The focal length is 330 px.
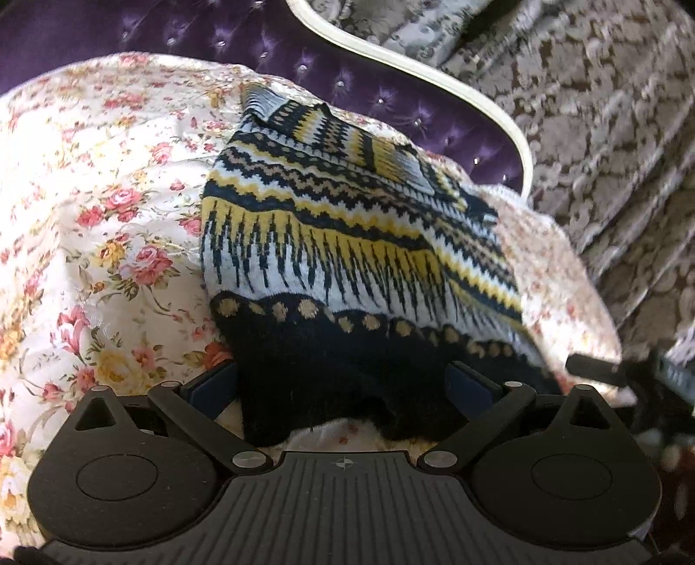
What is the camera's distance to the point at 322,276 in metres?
0.199

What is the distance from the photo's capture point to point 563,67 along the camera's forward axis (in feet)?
1.656

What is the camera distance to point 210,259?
0.169m

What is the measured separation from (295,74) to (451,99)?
0.344 m

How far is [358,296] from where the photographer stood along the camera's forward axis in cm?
20.3

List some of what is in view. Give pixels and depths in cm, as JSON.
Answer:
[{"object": "small knitted sweater", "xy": [348, 244], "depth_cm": 23.9}, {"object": "purple tufted headboard", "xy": [304, 57], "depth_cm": 54.0}, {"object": "floral bedspread", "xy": [109, 209], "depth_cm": 17.5}]

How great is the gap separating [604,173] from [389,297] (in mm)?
898

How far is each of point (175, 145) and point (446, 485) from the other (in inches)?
11.79

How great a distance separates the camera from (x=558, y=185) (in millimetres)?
725

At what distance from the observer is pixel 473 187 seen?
0.622 m

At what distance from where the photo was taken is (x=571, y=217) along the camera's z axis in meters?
0.773

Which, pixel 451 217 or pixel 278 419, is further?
pixel 451 217

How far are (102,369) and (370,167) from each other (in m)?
0.344

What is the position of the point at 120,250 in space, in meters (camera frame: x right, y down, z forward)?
(-0.129, -0.023, 0.155)

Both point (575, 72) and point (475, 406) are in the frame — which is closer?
point (475, 406)

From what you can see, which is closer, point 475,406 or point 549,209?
point 475,406

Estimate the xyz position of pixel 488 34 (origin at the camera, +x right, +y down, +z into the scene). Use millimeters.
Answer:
(324, -569, 494)

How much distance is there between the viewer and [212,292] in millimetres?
158
